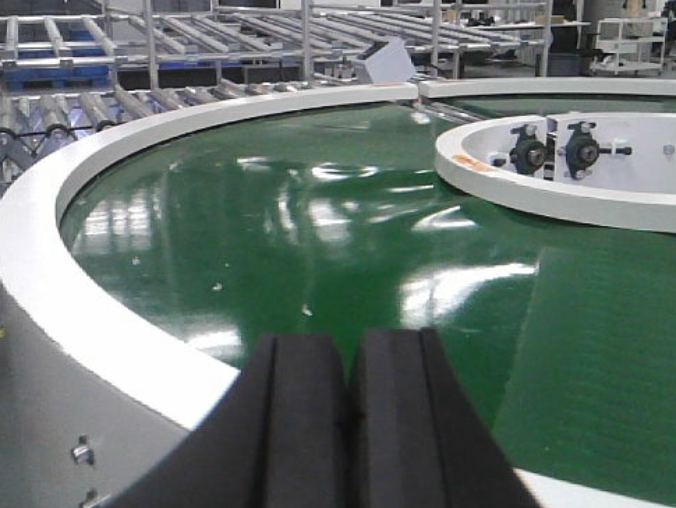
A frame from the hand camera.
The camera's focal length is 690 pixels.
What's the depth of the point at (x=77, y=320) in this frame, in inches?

18.2 inches, roughly.

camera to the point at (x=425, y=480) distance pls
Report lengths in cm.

It's roughly 8.6 centimeters from the lens.

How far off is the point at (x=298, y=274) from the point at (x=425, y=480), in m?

My estimate is 0.571 meters.

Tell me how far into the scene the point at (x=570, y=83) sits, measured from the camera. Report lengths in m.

Approximately 1.712 meters.

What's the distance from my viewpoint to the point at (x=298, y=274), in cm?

It's about 65.6 centimeters away.

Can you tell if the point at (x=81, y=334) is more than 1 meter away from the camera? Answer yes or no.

No

